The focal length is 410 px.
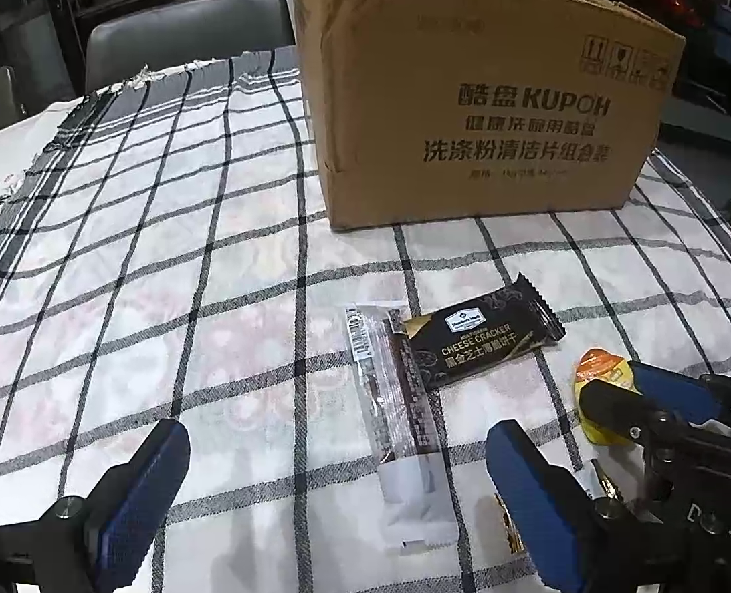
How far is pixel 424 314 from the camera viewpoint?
0.641 ft

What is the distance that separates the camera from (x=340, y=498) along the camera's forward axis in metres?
0.147

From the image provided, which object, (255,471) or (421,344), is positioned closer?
(255,471)

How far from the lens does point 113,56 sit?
0.513m

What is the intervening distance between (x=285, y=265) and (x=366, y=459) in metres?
0.120

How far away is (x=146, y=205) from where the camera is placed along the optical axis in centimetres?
27.4

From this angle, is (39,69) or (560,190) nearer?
(560,190)

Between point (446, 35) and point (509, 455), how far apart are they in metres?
0.173

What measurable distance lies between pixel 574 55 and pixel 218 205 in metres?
0.245

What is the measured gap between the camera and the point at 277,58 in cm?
50.3

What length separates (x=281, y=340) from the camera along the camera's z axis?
19.6cm

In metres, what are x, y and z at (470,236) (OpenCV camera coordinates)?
(0.065, -0.038, 0.249)

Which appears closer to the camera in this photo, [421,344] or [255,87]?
[421,344]

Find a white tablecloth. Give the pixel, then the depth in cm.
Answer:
(221,286), 21.9 cm

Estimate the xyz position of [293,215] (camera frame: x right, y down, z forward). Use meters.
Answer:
(-0.046, -0.053, 0.259)

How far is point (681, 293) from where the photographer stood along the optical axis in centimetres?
22.2

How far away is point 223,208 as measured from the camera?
0.874 ft

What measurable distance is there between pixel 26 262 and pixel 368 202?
26.3cm
